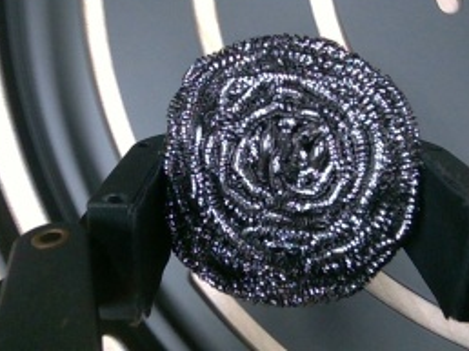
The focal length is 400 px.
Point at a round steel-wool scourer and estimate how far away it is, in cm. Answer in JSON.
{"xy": [291, 153], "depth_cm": 6.9}
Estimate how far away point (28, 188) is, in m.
0.14
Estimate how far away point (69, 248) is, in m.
0.06
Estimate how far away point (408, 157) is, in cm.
7.2
